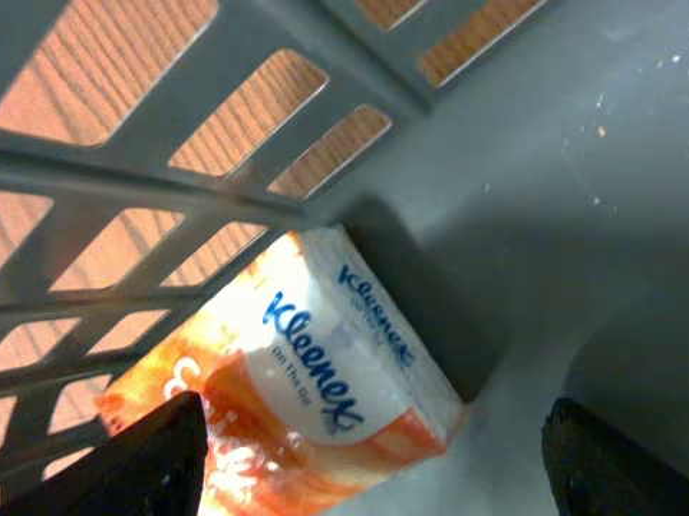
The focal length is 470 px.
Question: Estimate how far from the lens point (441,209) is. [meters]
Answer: Approximately 0.103 m.

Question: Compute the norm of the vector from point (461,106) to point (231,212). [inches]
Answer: 2.0 in

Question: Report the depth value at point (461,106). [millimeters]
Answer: Around 92 mm.

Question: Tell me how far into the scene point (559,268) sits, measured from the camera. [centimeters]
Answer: Depth: 9.4 cm.

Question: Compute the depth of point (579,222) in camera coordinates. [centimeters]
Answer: Roughly 9.1 cm.

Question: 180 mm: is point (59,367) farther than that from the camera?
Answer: Nope

